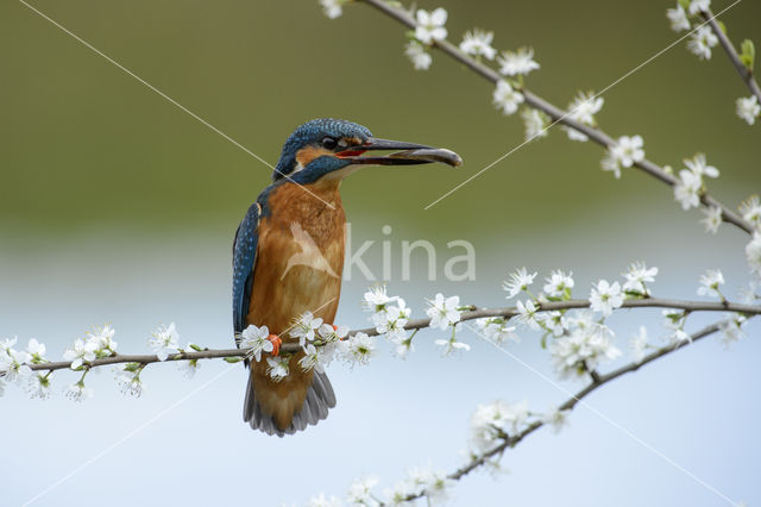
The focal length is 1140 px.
The thin twig at <415, 321> — depth?
Options: 76.8 cm | 51.7 cm
Answer:
51.7 cm
